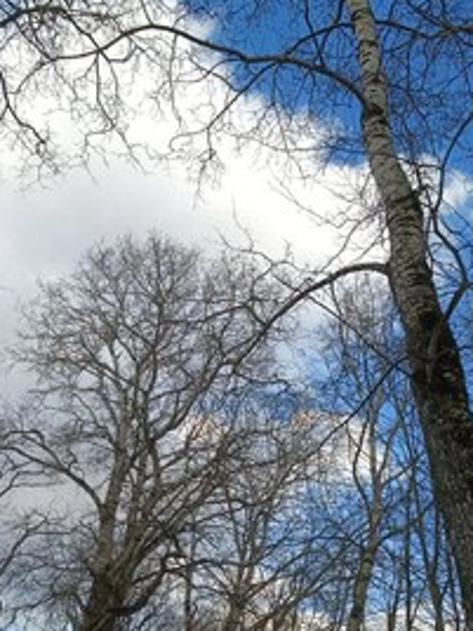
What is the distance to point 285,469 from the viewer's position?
12.6 m

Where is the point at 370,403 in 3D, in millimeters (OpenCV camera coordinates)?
(880, 603, 4972)

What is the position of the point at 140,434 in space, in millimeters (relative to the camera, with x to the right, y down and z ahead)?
(-1958, 2472, 15225)

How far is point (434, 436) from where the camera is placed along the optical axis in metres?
4.01

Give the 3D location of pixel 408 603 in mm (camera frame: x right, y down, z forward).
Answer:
(4098, 6909, 17364)

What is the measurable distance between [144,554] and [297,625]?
7468mm

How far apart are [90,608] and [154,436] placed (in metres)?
3.42

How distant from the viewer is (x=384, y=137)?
541cm

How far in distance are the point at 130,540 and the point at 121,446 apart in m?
2.15

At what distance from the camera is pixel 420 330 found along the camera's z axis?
434cm

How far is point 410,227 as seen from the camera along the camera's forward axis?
16.1 feet

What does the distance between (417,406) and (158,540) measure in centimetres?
1018

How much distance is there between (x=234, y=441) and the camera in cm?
1319

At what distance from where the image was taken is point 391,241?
4.94m

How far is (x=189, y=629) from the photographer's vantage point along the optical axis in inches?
797

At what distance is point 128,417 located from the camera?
51.1 feet

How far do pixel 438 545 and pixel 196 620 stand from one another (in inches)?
338
